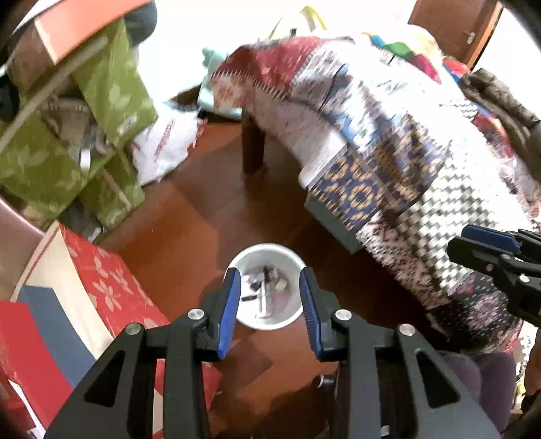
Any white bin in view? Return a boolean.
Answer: true
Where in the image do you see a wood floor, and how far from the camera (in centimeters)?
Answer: x=188, y=218, 68.9 cm
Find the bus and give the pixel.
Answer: bus not found
